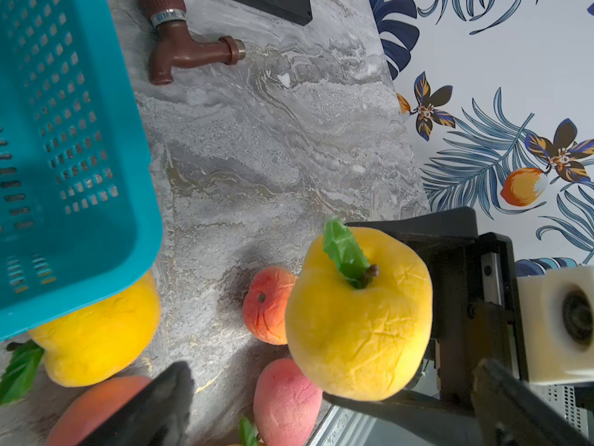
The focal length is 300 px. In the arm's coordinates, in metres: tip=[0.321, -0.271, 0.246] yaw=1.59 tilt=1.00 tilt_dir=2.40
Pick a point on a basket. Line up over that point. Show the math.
Basket: at (41, 228)
Where the gripper would land: (158, 320)
Offset right in the image ≈ -0.066 m
Offset up in the image ≈ 0.060 m
Image right, in the arm's axes = (cos(yaw), sin(yaw)) = (cos(1.59), sin(1.59)) = (-0.019, 1.000)
Image up, in the arm's axes = (-sin(yaw), cos(yaw)) = (-1.000, -0.019)
Move = offset right · image right + offset up · image up = -0.066 · (-0.019, 1.000) + 0.060 · (-1.000, -0.019) = (-0.059, -0.067) m
New position = tip + move = (0.321, -0.271) + (-0.059, -0.067) = (0.262, -0.338) m
Length of the move = √((-0.059)² + (-0.067)²) = 0.089 m
Lined up before the move (within 0.02 m)? 0.089 ≥ 0.02, so no
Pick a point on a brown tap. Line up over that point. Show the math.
Brown tap: at (179, 51)
Where the gripper would land: (158, 320)
Offset right in the image ≈ 0.005 m
Offset up in the image ≈ 0.221 m
Image right, in the arm's axes = (cos(yaw), sin(yaw)) = (cos(1.59), sin(1.59)) = (-0.019, 1.000)
Image up, in the arm's axes = (-sin(yaw), cos(yaw)) = (-1.000, -0.019)
Move = offset right · image right + offset up · image up = 0.005 · (-0.019, 1.000) + 0.221 · (-1.000, -0.019) = (-0.221, 0.001) m
New position = tip + move = (0.321, -0.271) + (-0.221, 0.001) = (0.100, -0.270) m
Length of the move = √((-0.221)² + 0.001²) = 0.221 m
Lined up before the move (within 0.02 m)? 0.221 ≥ 0.02, so no
